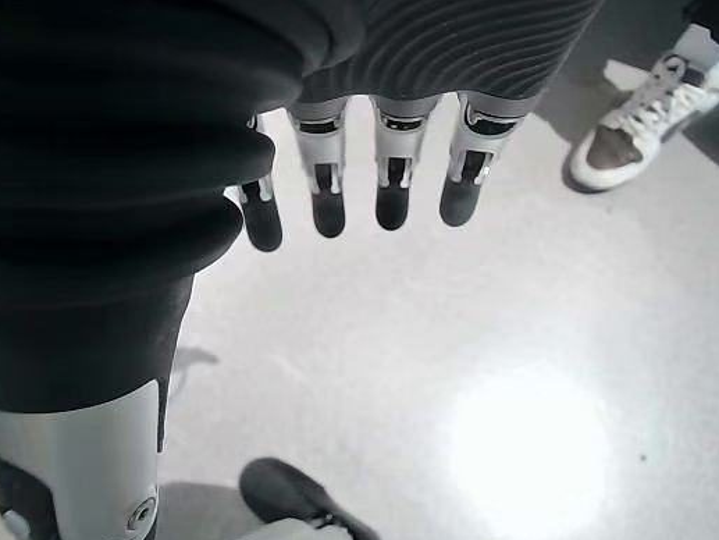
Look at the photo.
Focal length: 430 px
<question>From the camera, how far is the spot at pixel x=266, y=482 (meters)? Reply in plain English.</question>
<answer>The distance between the lens and the spot at pixel x=266, y=482 is 0.539 meters.</answer>
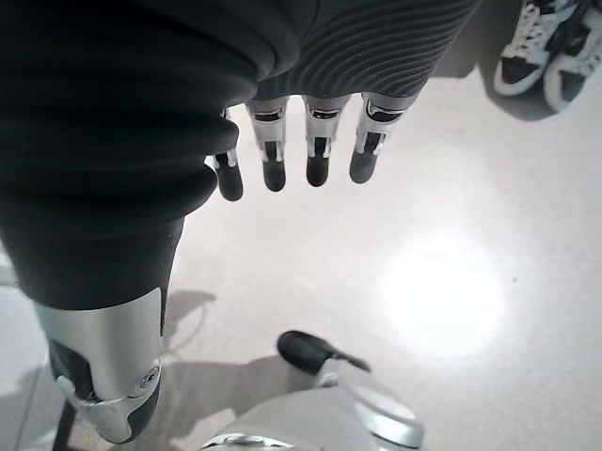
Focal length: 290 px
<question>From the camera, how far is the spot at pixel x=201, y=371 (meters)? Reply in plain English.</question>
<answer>The distance between the lens and the spot at pixel x=201, y=371 is 0.652 meters.</answer>
